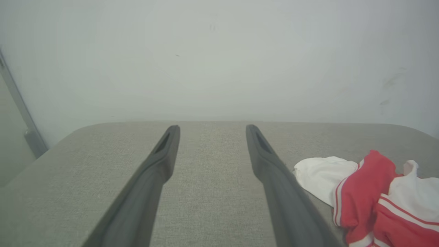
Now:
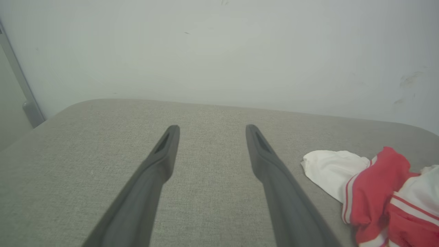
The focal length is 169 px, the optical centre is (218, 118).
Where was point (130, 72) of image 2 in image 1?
[127, 95]
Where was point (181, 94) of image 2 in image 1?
[178, 112]
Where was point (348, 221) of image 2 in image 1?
[339, 224]
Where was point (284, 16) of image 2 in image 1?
[268, 35]
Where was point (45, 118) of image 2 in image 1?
[48, 148]
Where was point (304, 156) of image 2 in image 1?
[295, 165]
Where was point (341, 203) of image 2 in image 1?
[332, 207]
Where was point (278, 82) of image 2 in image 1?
[269, 95]
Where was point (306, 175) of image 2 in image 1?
[298, 183]
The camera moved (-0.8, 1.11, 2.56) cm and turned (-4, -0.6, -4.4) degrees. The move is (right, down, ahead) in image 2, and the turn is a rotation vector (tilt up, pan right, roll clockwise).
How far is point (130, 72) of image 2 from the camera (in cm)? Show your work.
Match in image 1: (127, 95)
Lens distortion: small
With the camera's turn undone = (127, 95) rotated by (4, 0.6, 4.4) degrees = (131, 76)
Shift in y = 76 - 72 = 4 px, too small to triangulate
Estimated depth ≈ 57.7 cm
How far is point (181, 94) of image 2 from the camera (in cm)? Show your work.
Match in image 1: (178, 112)
Lens distortion: small
With the camera's turn undone = (178, 112) rotated by (4, 0.6, 4.4) degrees = (181, 97)
Shift in y = 97 - 94 = 3 px, too small to triangulate
Estimated depth ≈ 61.9 cm
